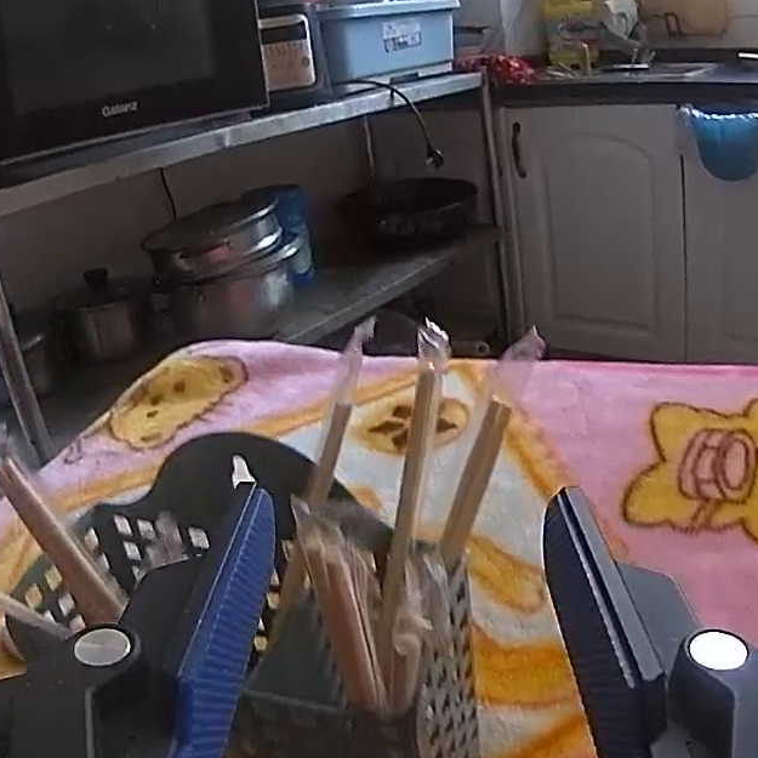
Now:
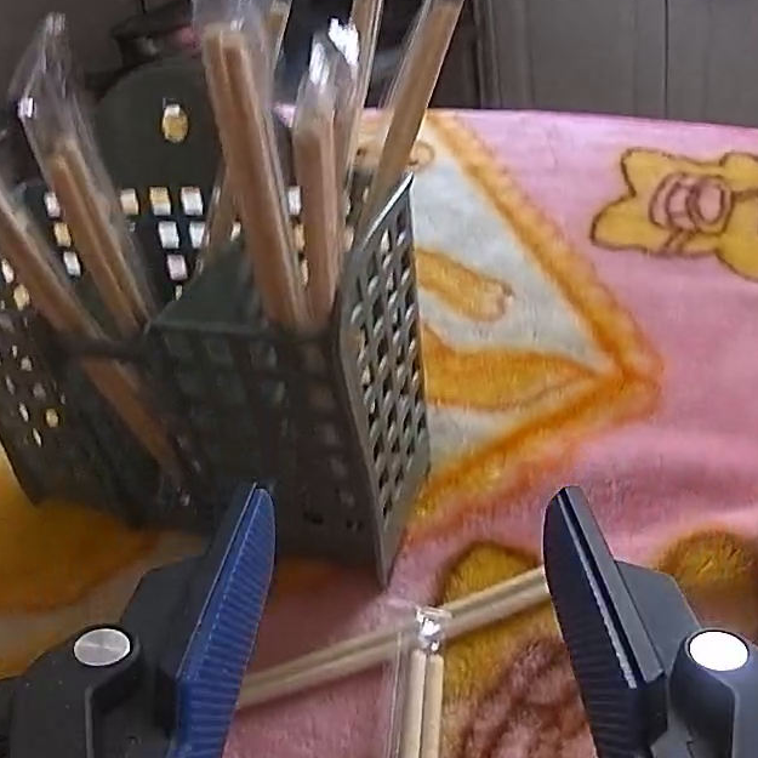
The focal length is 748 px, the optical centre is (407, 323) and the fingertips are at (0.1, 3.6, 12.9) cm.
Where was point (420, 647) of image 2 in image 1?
out of view
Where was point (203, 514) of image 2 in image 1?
out of view
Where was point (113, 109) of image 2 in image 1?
[184, 463]
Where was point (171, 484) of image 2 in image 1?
out of view
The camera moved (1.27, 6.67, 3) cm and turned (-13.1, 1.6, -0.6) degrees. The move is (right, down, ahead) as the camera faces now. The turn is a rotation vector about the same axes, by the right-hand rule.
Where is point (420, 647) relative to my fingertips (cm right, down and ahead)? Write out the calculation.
Match in image 1: out of view, so can't triangulate
Depth by eye ~ 21.9 cm
Right of the camera ~ 0.4 cm
Down from the camera ~ 10.2 cm
Offset = (right, down, depth) - fingertips = (0.4, 10.2, 21.9) - (0.1, 3.6, 12.9) = (0.3, 6.6, 9.0) cm
Between the fingers? no
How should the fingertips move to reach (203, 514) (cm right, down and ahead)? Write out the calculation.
Match in image 1: out of view, so can't triangulate
Depth by eye ~ 26.3 cm
Right of the camera ~ -7.6 cm
Down from the camera ~ 7.1 cm
Offset = (right, down, depth) - fingertips = (-7.6, 7.1, 26.3) - (0.1, 3.6, 12.9) = (-7.7, 3.5, 13.4) cm
Between the fingers? no
